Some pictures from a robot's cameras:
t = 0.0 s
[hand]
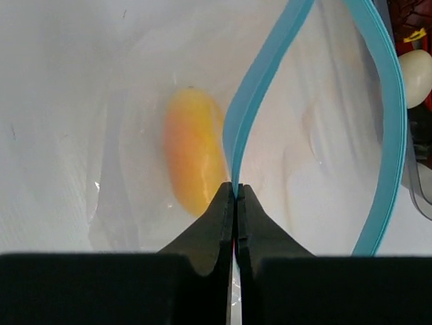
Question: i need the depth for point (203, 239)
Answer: about 8.9 cm

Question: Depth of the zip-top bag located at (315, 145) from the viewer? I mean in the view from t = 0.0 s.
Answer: about 39.2 cm

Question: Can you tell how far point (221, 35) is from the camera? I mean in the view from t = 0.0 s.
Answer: about 36.1 cm

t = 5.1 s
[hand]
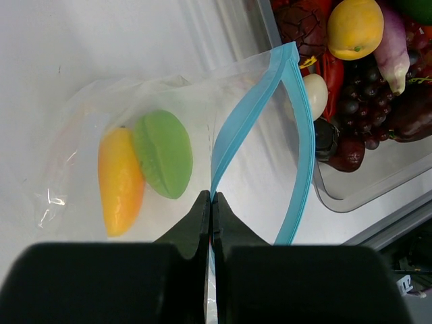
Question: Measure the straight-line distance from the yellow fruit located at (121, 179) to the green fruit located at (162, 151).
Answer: about 5.1 cm

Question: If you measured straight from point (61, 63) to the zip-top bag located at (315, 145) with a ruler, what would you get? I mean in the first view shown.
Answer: about 27.3 cm

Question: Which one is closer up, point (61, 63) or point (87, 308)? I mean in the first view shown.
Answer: point (87, 308)

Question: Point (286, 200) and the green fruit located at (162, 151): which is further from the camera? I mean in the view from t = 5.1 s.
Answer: point (286, 200)

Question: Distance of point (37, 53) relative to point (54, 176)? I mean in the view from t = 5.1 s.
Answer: about 13.7 cm

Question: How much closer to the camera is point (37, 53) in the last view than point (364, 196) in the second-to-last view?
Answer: 12.6 cm

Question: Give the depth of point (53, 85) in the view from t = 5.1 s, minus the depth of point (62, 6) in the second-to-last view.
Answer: -4.6 cm

